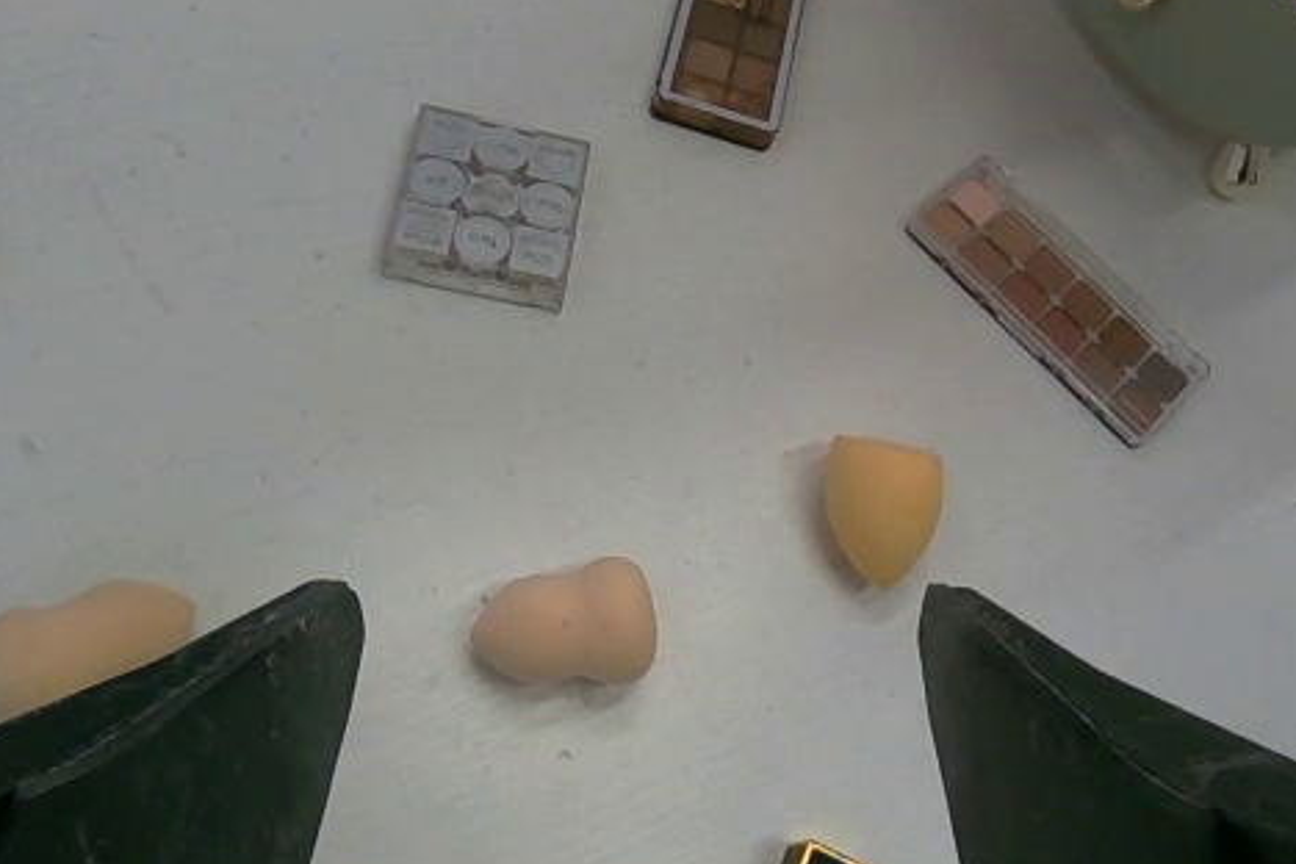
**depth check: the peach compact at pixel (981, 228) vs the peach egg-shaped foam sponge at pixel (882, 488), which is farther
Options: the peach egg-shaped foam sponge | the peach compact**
the peach compact

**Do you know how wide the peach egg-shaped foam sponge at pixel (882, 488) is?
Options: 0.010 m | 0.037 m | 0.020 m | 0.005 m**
0.037 m

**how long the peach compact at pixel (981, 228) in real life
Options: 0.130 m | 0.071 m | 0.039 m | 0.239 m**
0.130 m

